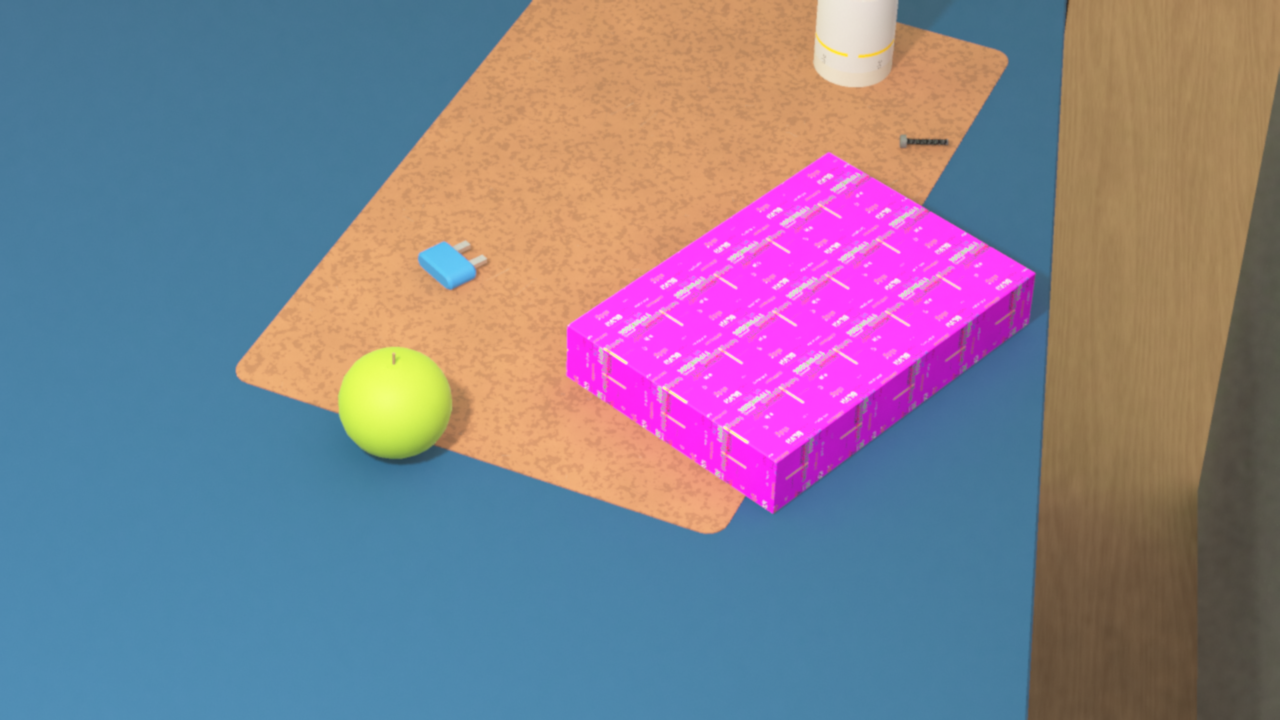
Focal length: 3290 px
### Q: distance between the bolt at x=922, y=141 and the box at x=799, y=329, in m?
From the bolt at x=922, y=141 to the box at x=799, y=329 it is 0.32 metres.

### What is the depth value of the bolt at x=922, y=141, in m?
The bolt at x=922, y=141 lies at roughly 2.73 metres from the camera.

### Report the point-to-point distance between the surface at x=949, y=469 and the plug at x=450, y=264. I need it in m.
A straight line from the surface at x=949, y=469 to the plug at x=450, y=264 would be 0.43 metres long.

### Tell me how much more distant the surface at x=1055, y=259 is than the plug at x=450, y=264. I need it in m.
The surface at x=1055, y=259 is more remote from the camera than the plug at x=450, y=264 by 1.20 metres.

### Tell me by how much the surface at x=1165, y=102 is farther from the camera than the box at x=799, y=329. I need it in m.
Subtracting the depth of the box at x=799, y=329 from that of the surface at x=1165, y=102 gives 1.53 metres.

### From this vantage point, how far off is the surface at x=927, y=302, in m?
From the viewpoint of this photo, the surface at x=927, y=302 is 2.51 metres away.

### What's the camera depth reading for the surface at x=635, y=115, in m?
The estimated depth of the surface at x=635, y=115 from the camera is 2.76 metres.

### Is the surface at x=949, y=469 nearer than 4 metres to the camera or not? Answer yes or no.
Yes

